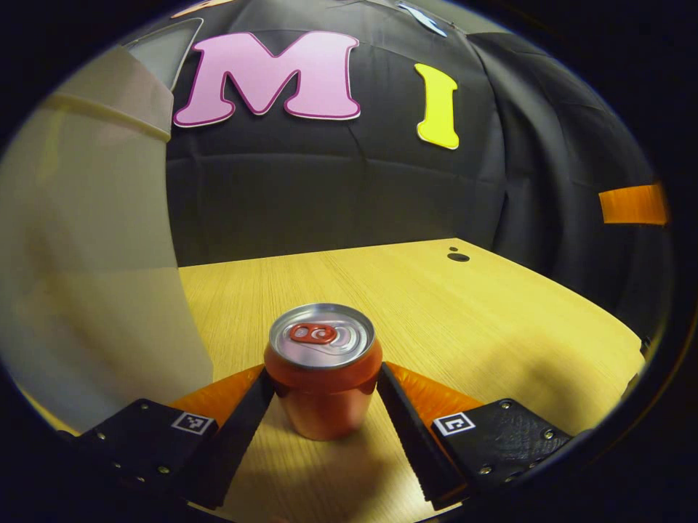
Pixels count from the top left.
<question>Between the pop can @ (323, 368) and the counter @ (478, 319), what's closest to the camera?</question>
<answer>The pop can, I think.</answer>
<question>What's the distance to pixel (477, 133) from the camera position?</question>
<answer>Somewhere near 50.4 centimetres.</answer>
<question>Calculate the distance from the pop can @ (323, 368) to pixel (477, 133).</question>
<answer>Best guess: 74.1 centimetres.</answer>
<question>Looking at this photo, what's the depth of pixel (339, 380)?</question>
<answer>Around 9.9 centimetres.</answer>
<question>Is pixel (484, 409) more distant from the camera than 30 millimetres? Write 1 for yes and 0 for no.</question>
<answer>1</answer>
